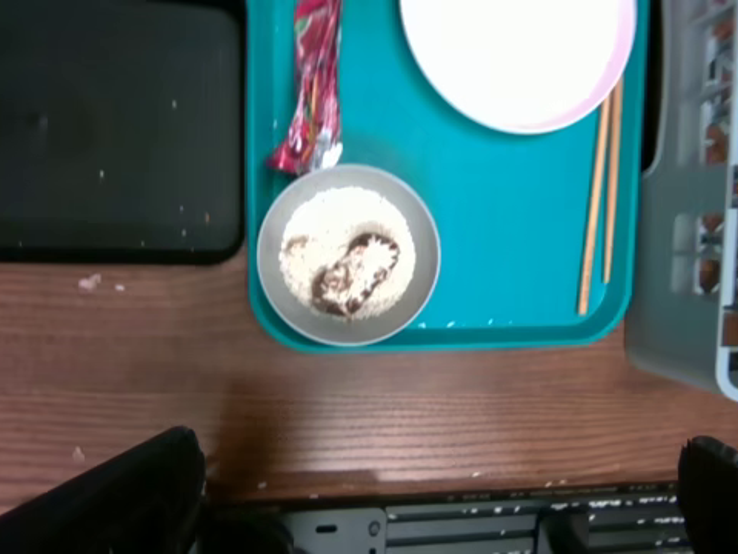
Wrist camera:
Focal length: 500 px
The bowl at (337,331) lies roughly 0.259 m from the fingertips.
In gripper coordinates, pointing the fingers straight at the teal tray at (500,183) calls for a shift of 0.046 m right and 0.035 m down.
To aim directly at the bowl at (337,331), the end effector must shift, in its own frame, down.
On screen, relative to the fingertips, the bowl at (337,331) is higher.
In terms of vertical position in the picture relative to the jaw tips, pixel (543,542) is further down.
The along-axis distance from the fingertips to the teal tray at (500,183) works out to 0.320 m.
